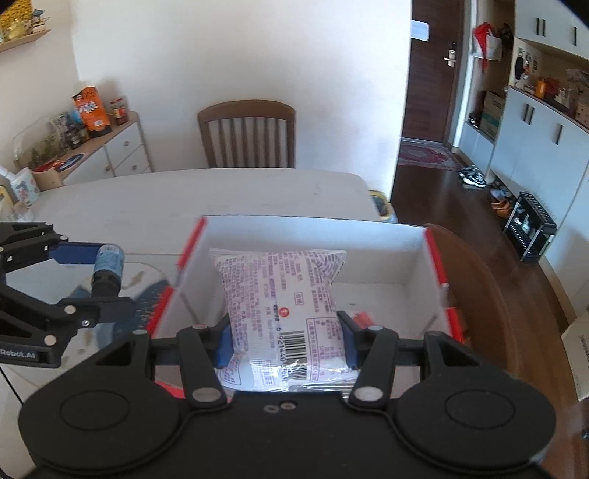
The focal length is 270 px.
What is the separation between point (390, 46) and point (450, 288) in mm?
1028

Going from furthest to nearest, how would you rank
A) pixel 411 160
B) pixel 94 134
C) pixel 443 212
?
pixel 411 160, pixel 443 212, pixel 94 134

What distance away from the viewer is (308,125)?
3.668ft

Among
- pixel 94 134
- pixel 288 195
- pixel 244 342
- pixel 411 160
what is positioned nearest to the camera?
pixel 244 342

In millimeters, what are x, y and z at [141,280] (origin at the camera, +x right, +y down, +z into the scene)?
(-227, 44, 379)

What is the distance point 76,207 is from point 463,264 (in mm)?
865

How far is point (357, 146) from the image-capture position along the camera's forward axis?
1178 millimetres

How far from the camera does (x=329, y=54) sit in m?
0.89

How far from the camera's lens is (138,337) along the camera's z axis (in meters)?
0.08

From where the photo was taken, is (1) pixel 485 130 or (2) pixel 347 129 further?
(1) pixel 485 130

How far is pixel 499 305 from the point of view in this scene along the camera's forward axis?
27.9cm

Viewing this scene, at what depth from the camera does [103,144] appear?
2.847 feet

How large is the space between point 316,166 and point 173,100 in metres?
0.75

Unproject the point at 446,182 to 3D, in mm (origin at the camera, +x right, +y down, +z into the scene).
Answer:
(1354, -597, 2027)

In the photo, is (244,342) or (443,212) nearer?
(244,342)

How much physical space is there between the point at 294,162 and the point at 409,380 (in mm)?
1017

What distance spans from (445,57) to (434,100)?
50.7cm

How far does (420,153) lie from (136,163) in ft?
7.89

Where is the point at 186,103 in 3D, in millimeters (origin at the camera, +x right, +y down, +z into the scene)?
(-464, -669, 1049)

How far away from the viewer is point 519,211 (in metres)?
1.52

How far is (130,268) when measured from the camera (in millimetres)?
398

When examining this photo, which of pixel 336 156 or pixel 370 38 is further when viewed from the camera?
pixel 336 156

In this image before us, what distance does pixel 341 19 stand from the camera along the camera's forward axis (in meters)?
0.78
